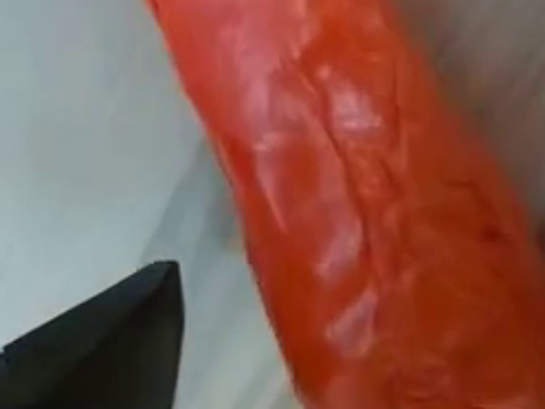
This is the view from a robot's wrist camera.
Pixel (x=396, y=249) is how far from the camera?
3.2 in.
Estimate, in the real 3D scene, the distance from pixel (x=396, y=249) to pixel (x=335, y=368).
0.7 in.
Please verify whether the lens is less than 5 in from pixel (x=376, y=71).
Yep.
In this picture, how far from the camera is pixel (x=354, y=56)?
3.1 in.
